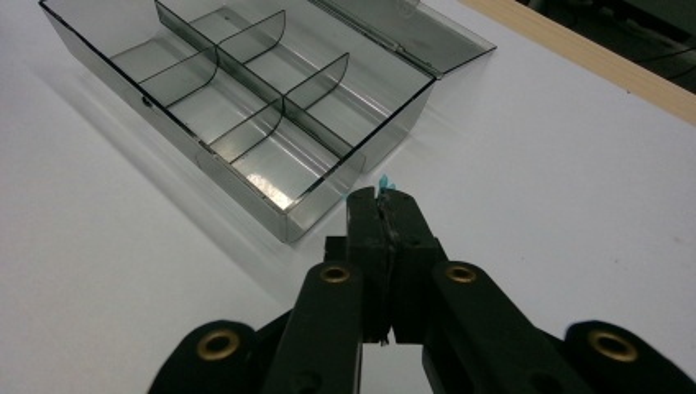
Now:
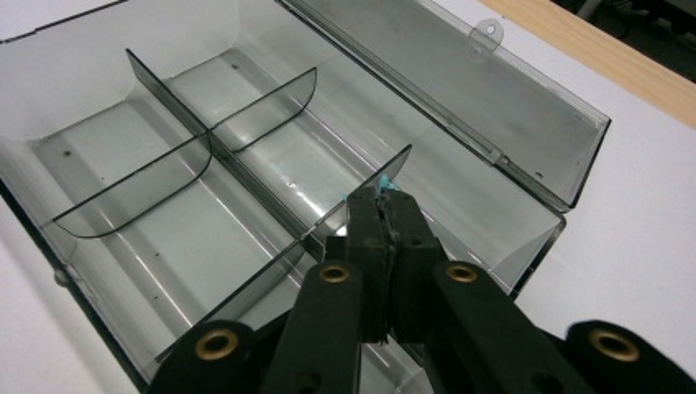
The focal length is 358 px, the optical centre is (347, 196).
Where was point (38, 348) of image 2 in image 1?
[118, 173]
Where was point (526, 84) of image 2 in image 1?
[439, 27]
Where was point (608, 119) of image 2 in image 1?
[494, 46]
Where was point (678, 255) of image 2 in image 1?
[536, 127]
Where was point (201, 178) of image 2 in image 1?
[209, 84]
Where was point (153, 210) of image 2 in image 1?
[180, 102]
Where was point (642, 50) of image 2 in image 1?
[589, 36]
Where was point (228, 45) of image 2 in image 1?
[222, 3]
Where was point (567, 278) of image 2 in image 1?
[459, 139]
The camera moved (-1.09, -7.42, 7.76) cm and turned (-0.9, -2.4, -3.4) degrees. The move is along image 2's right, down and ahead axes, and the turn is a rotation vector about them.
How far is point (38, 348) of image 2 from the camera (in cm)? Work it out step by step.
In image 1: (118, 173)
Lens distortion: small
Without the rotation = (118, 173) rotated by (0.9, 2.4, 3.4) degrees = (140, 155)
Shift in y = 155 − 348 = -193 px
Pixels from centre = 155 − 196 = -41 px
Depth = (focal length × move down − pixels from centre × move ahead) / shift = (358 × (-7.42) − (-41) × 7.76) / (-193) = (-2656.36 − (-318.16)) / (-193) = -2338.2 / (-193) = 12.1 cm
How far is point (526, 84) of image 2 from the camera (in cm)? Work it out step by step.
In image 1: (439, 27)
Lens distortion: small
Without the rotation = (439, 27) rotated by (0.9, 2.4, 3.4) degrees = (466, 24)
Shift in x = 466 − 526 = -60 px
Pixels from centre = 466 − 347 = 119 px
Depth = (focal length × move right − pixels from centre × move ahead) / shift = (358 × (-1.09) − 119 × 7.76) / (-60) = (-390.22 − 923.44) / (-60) = -1313.66 / (-60) = 21.9 cm
